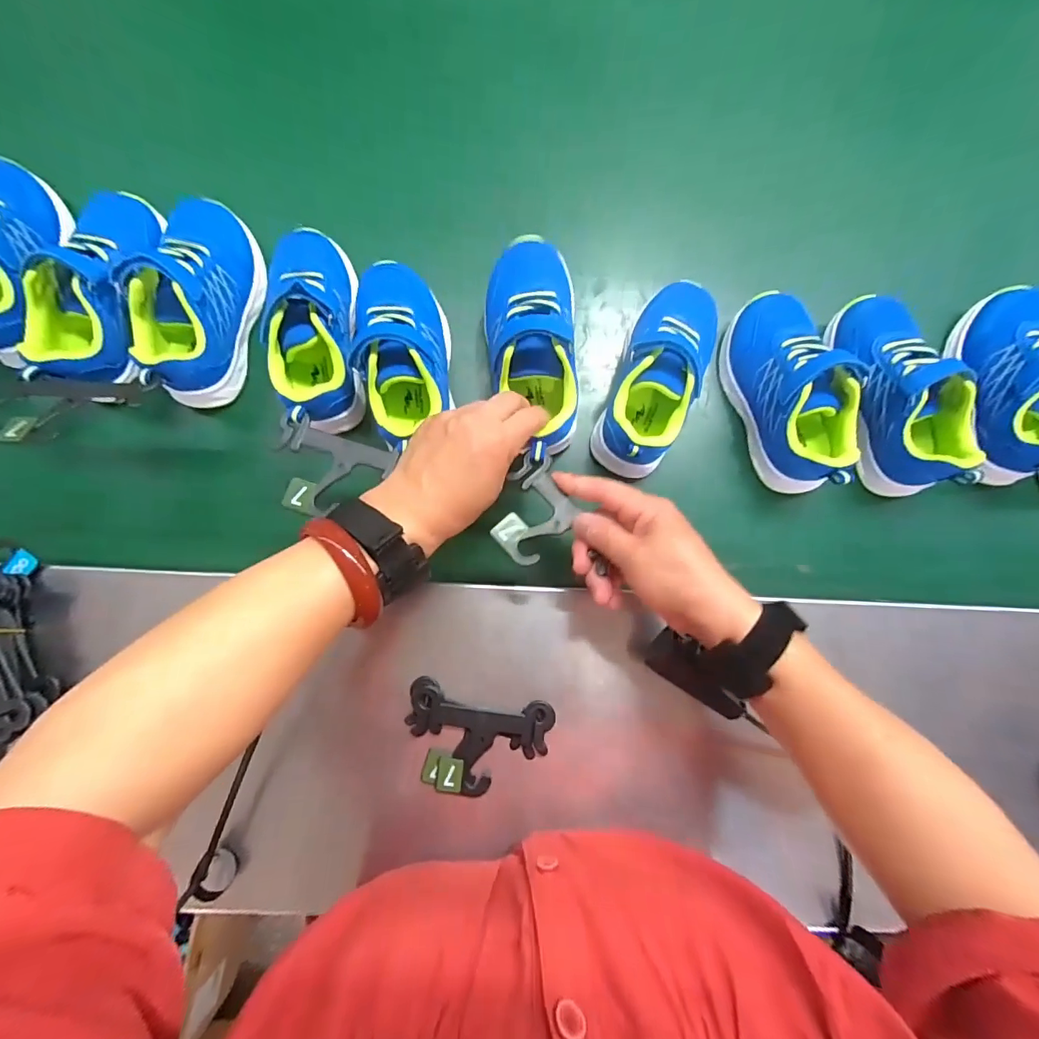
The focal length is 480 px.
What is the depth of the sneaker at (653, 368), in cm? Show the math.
Edge pixels: (696, 283), (620, 477)
Real size parallel to the image plane ≈ 16.6 cm
Apparent size = sqrt((696 - 620)^2 + (477 - 283)^2) = 208 px
Distance from the camera = focal length * real size / apparent size = 480 * 16.6 / 208 = 38.3 cm
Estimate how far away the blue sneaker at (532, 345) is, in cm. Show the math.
Edge pixels: (523, 236), (534, 456)
Real size parallel to the image plane ≈ 17.3 cm
Apparent size = sqrt((534 - 523)^2 + (456 - 236)^2) = 220 px
Distance from the camera = focal length * real size / apparent size = 480 * 17.3 / 220 = 37.7 cm
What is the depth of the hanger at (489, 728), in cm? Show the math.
Edge pixels: (404, 722), (547, 752)
Real size parallel to the image plane ≈ 10.9 cm
Apparent size = sqrt((547 - 404)^2 + (752 - 722)^2) = 146 px
Distance from the camera = focal length * real size / apparent size = 480 * 10.9 / 146 = 35.8 cm
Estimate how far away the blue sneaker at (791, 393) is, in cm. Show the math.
Edge pixels: (788, 294), (790, 495)
Real size parallel to the image plane ≈ 15.9 cm
Apparent size = sqrt((790 - 788)^2 + (495 - 294)^2) = 201 px
Distance from the camera = focal length * real size / apparent size = 480 * 15.9 / 201 = 38.0 cm
